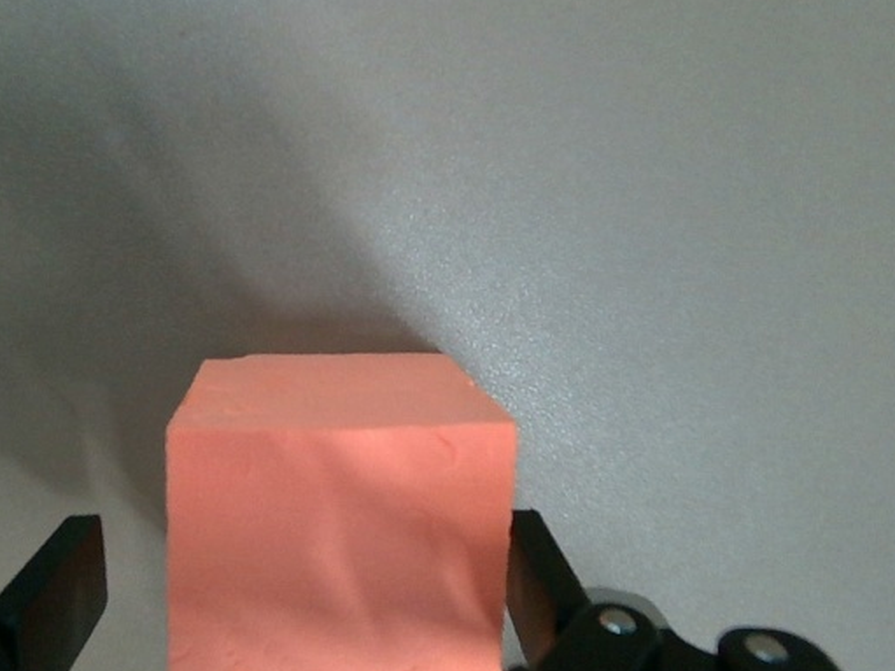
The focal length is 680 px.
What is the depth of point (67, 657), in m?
0.129
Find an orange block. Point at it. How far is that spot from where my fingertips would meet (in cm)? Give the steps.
Where the fingertips would meet: at (306, 521), depth ~ 16.4 cm
Orange block: at (340, 486), depth ~ 11.4 cm
Ahead = object depth - fingertip depth = 11.4 - 16.4 = -5.0 cm
Right of the fingertips ~ 0.9 cm
Down from the fingertips ~ -2.4 cm
Distance = sqrt(ahead**2 + right**2 + down**2) = sqrt((-5.0)**2 + 0.9**2 + (-2.4)**2) = 5.6 cm
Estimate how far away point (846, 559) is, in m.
0.192
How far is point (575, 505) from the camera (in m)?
0.184
